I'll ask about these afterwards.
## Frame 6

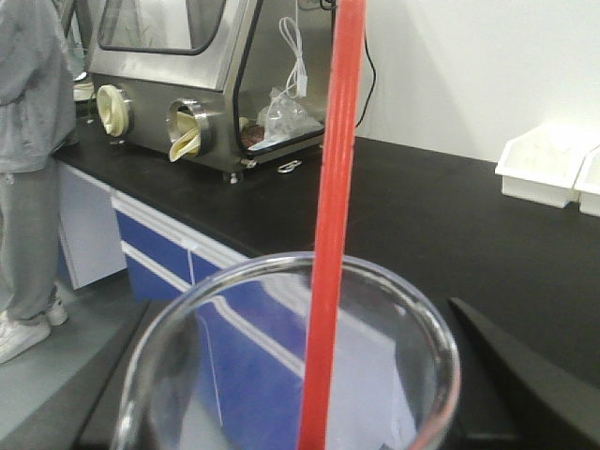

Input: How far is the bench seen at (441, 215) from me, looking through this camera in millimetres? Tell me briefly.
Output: Depth: 952 millimetres.
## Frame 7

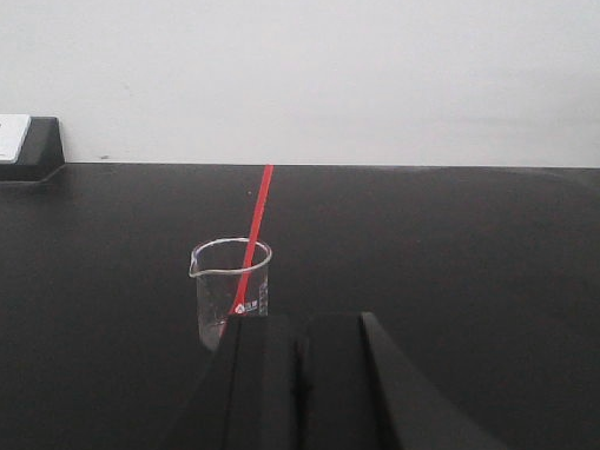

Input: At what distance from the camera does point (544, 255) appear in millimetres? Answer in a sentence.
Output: That's 598 millimetres.
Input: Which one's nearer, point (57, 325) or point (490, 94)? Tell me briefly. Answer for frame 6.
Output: Point (490, 94).
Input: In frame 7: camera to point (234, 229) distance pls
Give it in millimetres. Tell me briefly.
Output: Close to 642 millimetres.
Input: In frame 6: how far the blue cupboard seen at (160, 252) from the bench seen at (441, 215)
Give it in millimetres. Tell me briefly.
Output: Estimated: 683 millimetres.
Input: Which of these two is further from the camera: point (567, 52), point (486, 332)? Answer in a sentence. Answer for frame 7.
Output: The more distant is point (567, 52).
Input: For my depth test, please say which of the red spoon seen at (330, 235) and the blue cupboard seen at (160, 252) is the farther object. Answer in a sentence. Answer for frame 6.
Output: That would be the blue cupboard.
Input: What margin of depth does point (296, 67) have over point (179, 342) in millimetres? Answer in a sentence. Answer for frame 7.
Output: Point (296, 67) is farther by 386 millimetres.
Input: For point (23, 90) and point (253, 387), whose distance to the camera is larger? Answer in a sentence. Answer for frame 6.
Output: The farther one is point (23, 90).
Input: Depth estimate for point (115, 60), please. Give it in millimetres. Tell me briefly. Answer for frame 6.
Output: About 1344 millimetres from the camera.
